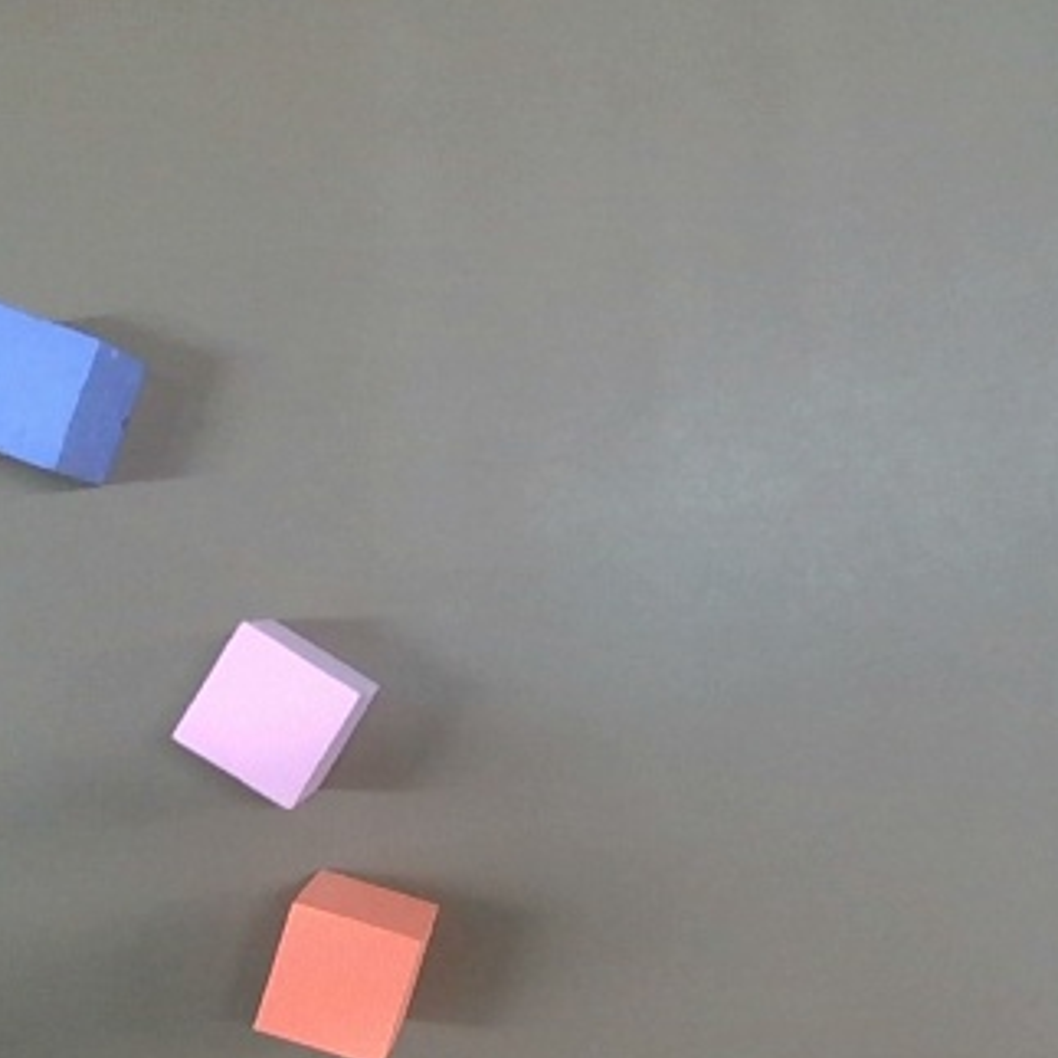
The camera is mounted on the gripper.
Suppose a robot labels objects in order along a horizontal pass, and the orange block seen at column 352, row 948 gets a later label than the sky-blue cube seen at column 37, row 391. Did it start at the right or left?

left

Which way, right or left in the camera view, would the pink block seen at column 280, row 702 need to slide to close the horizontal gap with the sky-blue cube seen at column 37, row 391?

left

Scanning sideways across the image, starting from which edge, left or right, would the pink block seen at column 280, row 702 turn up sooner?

left

